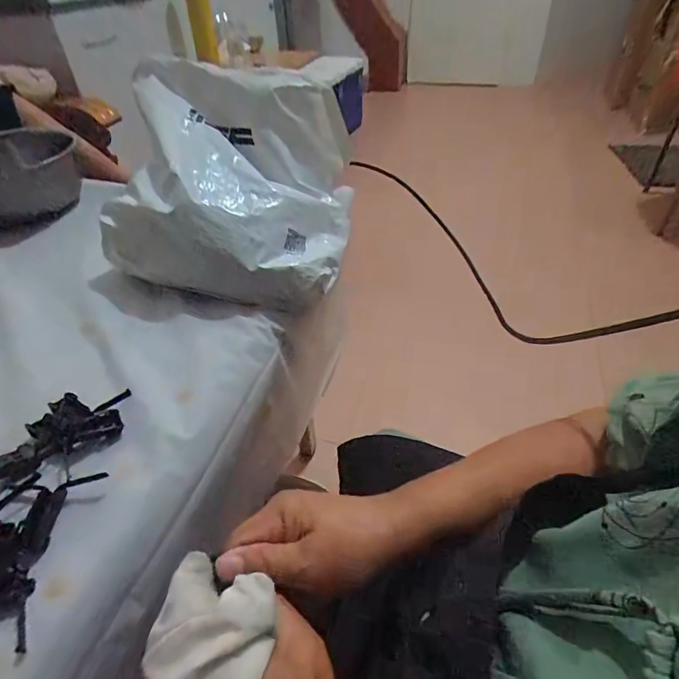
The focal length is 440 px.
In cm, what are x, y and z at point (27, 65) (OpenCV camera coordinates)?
(-95.9, -84.4, 135.0)

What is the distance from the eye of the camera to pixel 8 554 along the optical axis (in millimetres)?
300

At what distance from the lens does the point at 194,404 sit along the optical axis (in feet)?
1.328

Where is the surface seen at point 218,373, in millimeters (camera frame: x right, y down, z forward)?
(-120, 33, 435)

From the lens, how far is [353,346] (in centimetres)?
103.9

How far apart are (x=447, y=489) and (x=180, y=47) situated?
1986 millimetres

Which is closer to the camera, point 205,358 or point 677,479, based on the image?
point 677,479

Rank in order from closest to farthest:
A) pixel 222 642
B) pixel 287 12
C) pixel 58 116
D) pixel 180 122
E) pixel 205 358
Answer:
pixel 222 642, pixel 205 358, pixel 180 122, pixel 58 116, pixel 287 12

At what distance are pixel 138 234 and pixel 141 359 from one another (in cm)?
15.7

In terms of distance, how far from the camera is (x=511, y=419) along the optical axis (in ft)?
3.597

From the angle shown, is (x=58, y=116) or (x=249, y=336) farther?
(x=58, y=116)

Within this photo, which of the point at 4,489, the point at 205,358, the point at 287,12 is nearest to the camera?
the point at 4,489

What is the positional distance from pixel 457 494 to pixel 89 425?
0.308 meters

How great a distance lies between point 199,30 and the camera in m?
1.635

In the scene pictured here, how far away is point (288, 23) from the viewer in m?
2.413

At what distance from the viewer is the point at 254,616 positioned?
19.6 centimetres

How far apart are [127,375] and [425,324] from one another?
0.674 m

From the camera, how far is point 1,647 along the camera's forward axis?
0.273m

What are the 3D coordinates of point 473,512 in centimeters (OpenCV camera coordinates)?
(8.1, 10.5, 26.6)

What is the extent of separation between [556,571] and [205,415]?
11.62 inches

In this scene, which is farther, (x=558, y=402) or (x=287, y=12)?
(x=287, y=12)

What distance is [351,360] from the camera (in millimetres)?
1071

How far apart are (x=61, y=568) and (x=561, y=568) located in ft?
1.056
